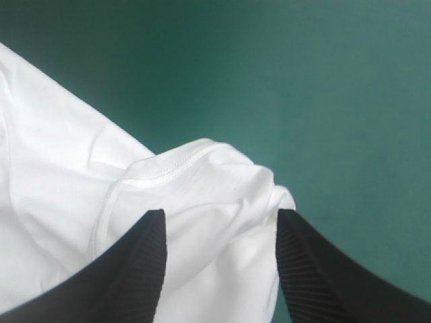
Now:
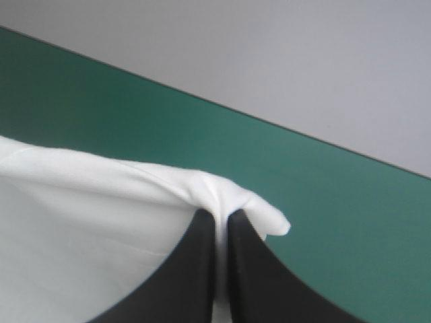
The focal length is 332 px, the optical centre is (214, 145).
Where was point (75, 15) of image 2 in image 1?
out of view
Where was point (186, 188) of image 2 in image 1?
moved
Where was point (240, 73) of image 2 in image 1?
out of view
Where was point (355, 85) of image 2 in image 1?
out of view
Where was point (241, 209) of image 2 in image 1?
moved
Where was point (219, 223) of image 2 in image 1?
moved
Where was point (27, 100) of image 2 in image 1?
out of view
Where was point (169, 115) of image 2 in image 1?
out of view
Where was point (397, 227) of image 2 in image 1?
out of view
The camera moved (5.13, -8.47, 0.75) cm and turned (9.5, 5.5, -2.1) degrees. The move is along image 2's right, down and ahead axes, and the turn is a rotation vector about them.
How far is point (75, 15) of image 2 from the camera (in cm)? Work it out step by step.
In image 1: out of view, so can't triangulate
Estimated depth ≈ 42.6 cm
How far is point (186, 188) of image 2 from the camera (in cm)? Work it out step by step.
In image 1: it moved, so can't triangulate
Estimated depth ≈ 12.2 cm
